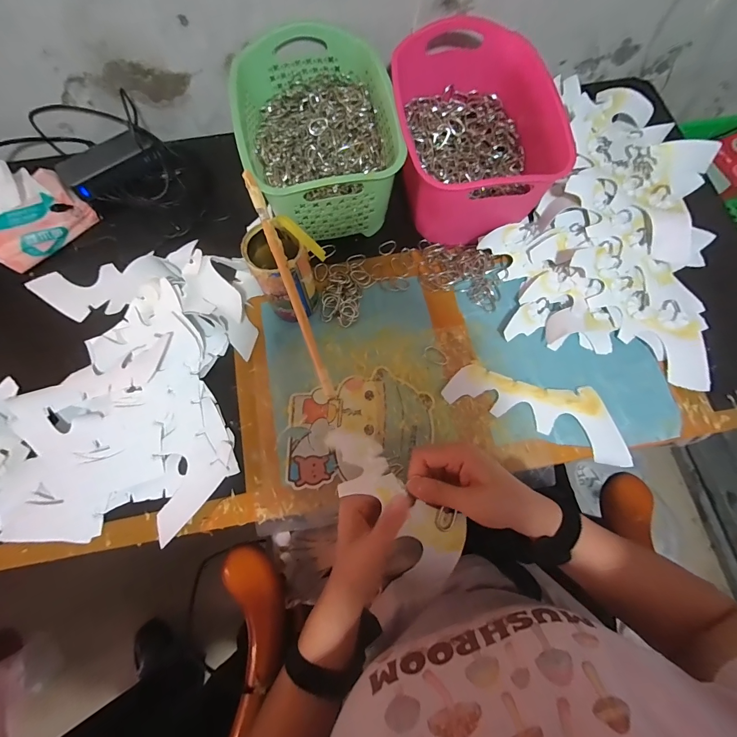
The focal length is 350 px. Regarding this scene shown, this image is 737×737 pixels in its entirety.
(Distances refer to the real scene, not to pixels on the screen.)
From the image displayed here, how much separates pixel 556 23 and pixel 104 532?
91.4 centimetres

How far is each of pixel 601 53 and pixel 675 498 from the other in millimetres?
1302

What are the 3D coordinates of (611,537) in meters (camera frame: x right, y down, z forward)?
(0.223, 0.155, 0.322)

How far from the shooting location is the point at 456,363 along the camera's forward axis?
0.452 meters

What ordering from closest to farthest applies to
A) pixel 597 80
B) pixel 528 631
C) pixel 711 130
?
pixel 528 631 → pixel 597 80 → pixel 711 130

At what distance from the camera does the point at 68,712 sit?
1.008 m

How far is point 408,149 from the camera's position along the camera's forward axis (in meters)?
0.409

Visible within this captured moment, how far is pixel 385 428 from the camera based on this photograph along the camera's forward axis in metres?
0.428

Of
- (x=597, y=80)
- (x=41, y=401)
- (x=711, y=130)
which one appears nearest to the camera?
(x=41, y=401)

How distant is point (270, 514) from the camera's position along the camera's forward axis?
400mm

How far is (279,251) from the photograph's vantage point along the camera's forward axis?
35.7 centimetres

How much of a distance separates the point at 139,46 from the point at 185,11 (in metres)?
0.077

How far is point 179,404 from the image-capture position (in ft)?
1.377

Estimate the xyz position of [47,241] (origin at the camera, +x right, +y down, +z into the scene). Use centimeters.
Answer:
(-44.4, -17.5, 48.5)

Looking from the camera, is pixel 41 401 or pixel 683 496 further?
pixel 683 496

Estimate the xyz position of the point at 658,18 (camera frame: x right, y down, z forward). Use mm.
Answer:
(451, -545, 547)

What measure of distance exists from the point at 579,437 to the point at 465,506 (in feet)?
0.702

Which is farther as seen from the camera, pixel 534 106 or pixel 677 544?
pixel 677 544

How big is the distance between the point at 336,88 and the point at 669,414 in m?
0.635

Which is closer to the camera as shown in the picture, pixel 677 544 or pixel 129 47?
pixel 129 47

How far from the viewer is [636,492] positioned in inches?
19.85

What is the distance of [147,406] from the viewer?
411 millimetres

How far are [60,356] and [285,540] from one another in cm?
40.2
